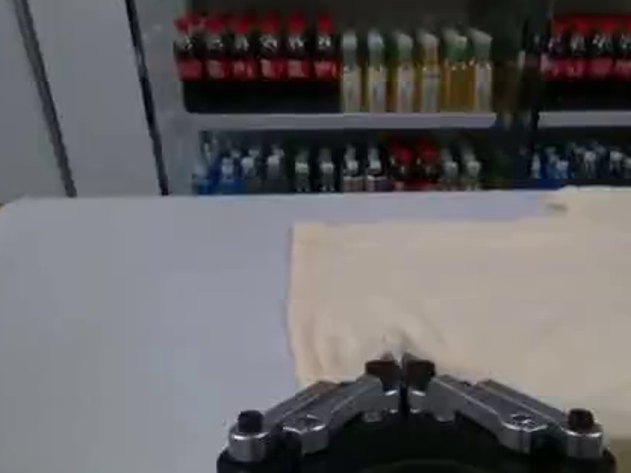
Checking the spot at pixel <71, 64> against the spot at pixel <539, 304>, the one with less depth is the spot at pixel <539, 304>.
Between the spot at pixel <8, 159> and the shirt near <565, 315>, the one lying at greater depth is the spot at pixel <8, 159>.
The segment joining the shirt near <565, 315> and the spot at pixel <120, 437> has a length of 0.4m.
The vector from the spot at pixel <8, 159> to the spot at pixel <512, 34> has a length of 2.0m.
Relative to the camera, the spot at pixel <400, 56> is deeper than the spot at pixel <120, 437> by 1.0m.
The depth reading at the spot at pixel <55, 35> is 1.9m.
